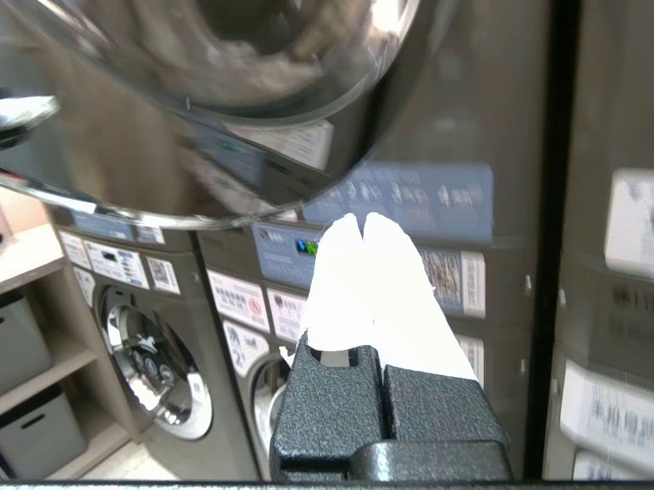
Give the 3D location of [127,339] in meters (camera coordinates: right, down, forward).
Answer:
(-0.616, 0.290, 1.352)

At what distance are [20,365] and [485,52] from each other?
6.019 feet

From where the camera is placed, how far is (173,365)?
4.038 feet

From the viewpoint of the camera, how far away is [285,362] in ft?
2.893

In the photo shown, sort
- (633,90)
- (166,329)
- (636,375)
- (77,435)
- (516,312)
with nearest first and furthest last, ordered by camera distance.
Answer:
(633,90) < (636,375) < (516,312) < (166,329) < (77,435)

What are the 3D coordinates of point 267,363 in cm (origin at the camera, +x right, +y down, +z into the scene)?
(-12.6, 24.7, 92.6)

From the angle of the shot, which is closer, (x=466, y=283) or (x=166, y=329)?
(x=466, y=283)

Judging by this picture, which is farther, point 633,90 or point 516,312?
point 516,312

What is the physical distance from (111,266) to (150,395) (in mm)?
495

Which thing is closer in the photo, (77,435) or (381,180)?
(381,180)

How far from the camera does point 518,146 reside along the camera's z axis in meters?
0.494

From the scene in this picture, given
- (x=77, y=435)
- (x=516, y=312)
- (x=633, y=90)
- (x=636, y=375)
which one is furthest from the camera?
(x=77, y=435)

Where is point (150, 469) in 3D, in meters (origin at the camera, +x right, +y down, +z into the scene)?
(-0.701, 0.894, 1.739)

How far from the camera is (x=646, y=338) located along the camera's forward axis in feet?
1.498

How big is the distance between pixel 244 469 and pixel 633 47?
1.334m

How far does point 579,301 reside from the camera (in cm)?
49.5

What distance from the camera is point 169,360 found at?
1237 millimetres

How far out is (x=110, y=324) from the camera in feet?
4.505

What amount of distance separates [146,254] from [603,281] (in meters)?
0.936

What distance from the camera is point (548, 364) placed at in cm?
61.8

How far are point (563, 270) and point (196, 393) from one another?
102.7 cm

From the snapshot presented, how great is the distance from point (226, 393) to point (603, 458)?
2.940 ft

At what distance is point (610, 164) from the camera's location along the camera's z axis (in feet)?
1.380
